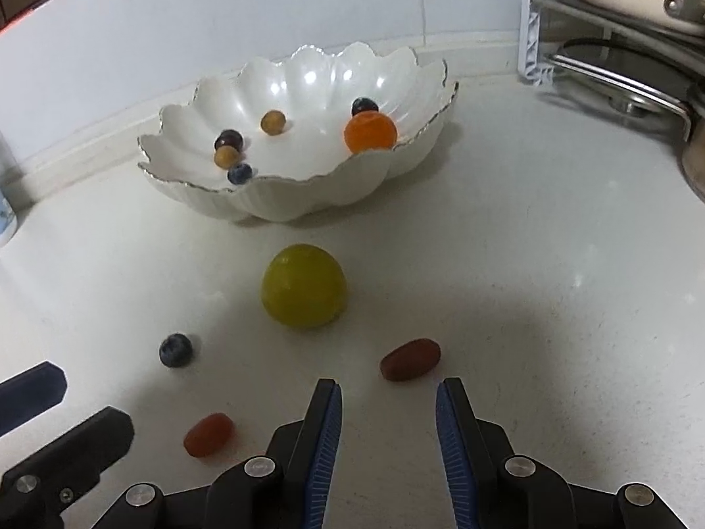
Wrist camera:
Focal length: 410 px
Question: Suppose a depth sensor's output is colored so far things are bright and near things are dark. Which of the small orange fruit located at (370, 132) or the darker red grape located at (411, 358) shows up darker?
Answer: The darker red grape

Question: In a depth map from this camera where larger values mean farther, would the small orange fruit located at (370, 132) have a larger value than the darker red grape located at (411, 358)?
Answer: Yes

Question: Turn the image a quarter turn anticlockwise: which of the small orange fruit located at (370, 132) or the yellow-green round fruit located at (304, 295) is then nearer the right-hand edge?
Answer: The yellow-green round fruit

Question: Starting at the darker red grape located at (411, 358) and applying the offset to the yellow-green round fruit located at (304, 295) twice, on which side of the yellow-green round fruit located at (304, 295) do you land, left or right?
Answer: Left

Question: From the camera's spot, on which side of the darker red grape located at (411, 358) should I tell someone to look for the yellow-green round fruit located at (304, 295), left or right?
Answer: Left

